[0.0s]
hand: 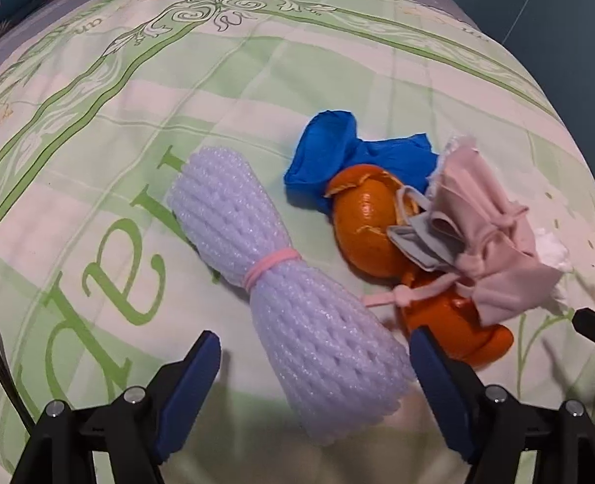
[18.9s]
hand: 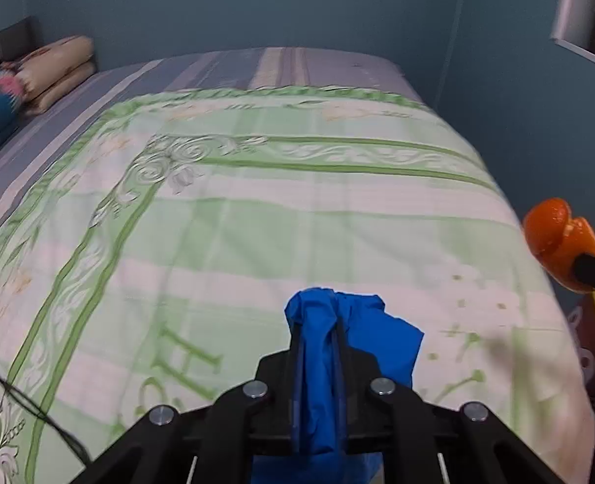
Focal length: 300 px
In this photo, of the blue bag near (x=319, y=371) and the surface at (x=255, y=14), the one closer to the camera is the blue bag near (x=319, y=371).
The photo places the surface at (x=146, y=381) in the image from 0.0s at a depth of 11.5 cm.
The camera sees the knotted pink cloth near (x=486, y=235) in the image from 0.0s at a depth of 10.0 cm.
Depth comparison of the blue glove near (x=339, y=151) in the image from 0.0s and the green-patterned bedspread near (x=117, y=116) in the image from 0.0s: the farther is the green-patterned bedspread.
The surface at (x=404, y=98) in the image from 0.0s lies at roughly 25.7 cm from the camera.
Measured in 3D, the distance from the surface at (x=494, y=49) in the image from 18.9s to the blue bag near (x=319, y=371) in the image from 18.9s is 137.4 cm.
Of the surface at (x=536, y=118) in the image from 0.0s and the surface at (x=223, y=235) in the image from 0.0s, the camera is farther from the surface at (x=536, y=118) in the image from 0.0s.
